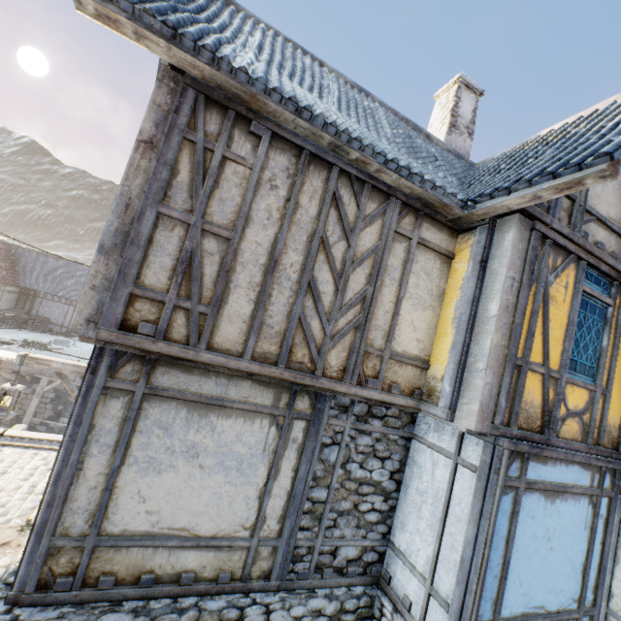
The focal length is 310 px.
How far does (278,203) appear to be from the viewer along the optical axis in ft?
12.6

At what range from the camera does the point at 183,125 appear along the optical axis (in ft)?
11.1

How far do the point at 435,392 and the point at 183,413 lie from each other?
350 centimetres

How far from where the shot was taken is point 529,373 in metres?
4.38

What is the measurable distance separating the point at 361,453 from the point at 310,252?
11.0 ft

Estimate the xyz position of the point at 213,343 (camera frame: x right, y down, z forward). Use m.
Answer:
(-1.11, 0.38, 3.56)

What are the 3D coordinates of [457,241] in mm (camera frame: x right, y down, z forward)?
(2375, -1121, 5016)

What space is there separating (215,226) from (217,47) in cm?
183

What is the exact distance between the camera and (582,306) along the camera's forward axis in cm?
488

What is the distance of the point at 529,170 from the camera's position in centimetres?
415

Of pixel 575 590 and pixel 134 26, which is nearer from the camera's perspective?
pixel 134 26

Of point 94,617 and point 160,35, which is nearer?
point 160,35

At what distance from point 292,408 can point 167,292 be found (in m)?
2.37

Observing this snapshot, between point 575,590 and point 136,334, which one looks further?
point 575,590

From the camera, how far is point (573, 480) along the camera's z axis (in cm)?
468

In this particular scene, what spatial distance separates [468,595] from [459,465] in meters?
1.49

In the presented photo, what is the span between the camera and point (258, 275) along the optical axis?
3758mm

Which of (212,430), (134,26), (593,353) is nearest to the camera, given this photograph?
(134,26)

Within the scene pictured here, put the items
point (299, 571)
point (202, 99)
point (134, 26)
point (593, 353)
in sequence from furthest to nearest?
point (593, 353), point (299, 571), point (202, 99), point (134, 26)

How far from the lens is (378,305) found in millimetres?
4441

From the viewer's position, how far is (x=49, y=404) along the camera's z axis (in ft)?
49.4

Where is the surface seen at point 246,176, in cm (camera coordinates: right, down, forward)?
(-76, -160, 370)

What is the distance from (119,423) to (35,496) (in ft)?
16.6
